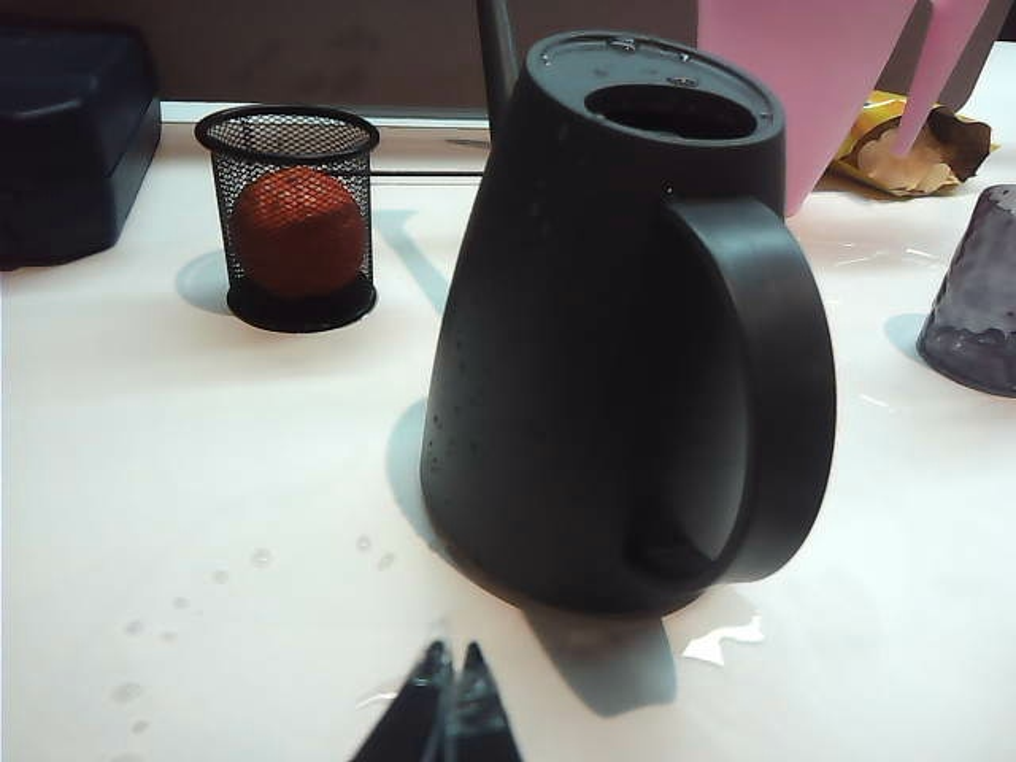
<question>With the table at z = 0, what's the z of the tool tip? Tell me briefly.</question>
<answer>The tips are 5 inches up.</answer>
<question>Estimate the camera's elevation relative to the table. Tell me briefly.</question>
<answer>The camera is at 8 inches.</answer>
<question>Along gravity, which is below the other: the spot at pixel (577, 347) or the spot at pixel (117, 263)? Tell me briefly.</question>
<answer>It's the spot at pixel (117, 263).</answer>
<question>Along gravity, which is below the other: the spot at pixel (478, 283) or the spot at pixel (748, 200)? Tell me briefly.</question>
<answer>It's the spot at pixel (478, 283).</answer>
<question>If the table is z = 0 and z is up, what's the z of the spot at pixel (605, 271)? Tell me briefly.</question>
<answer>It's 5 inches up.</answer>
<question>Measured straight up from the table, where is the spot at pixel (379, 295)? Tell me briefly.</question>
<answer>It's 0 inches up.</answer>
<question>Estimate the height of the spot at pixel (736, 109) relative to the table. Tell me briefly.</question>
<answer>Its height is 6 inches.</answer>
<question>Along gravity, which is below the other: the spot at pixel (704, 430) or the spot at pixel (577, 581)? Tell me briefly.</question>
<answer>The spot at pixel (577, 581) is lower.</answer>
